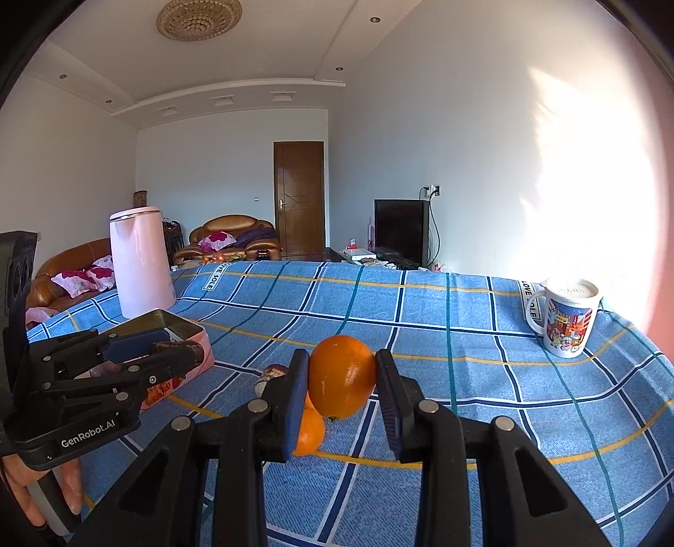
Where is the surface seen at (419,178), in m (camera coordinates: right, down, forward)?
(0.595, -0.841, 1.757)

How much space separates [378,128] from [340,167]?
4.558 feet

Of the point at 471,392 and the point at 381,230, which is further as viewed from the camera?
the point at 381,230

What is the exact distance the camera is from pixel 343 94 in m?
3.01

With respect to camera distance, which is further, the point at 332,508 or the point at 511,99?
the point at 511,99

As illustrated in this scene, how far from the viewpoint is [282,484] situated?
143mm

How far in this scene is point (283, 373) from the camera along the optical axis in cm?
23.3

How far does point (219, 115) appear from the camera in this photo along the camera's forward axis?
3323mm

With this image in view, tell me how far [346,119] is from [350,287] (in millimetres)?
3495

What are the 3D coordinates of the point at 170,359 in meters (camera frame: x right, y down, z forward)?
(-0.105, 0.043, 0.131)

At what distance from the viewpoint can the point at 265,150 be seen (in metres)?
3.78

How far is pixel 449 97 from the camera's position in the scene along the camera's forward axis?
1.20m

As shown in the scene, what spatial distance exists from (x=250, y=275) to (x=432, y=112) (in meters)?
1.73

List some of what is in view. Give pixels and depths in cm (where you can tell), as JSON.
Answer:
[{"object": "brown fruit", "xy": [165, 346]}, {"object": "held orange", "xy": [341, 381], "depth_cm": 11.0}]

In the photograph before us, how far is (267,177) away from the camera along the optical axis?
3.94m

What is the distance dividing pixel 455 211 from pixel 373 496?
1.60 m

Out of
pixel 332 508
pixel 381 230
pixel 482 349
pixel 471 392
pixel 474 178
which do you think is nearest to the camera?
pixel 332 508

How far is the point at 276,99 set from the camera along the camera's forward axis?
10.643 feet
